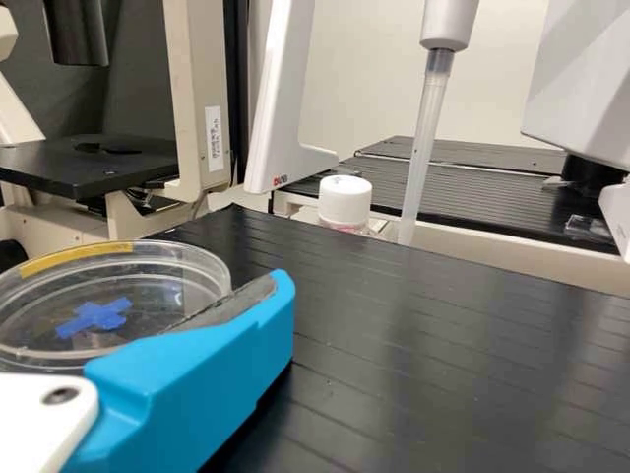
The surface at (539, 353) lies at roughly 20 centimeters from the camera.
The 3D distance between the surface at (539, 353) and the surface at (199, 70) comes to 30 centimeters.
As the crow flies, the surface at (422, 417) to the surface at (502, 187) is 39 centimeters.
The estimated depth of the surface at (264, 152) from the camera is 40 centimeters.
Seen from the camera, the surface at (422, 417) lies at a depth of 16 centimeters.
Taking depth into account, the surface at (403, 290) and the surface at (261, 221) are 15 centimeters apart.
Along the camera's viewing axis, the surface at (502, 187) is 49 centimeters out.
